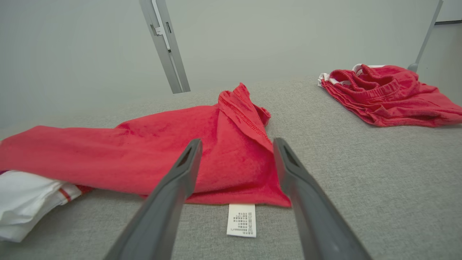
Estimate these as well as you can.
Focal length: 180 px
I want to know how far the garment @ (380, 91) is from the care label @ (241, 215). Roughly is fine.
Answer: around 26 centimeters
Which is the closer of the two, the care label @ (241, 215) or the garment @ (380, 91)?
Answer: the care label
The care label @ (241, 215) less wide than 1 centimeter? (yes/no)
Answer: no
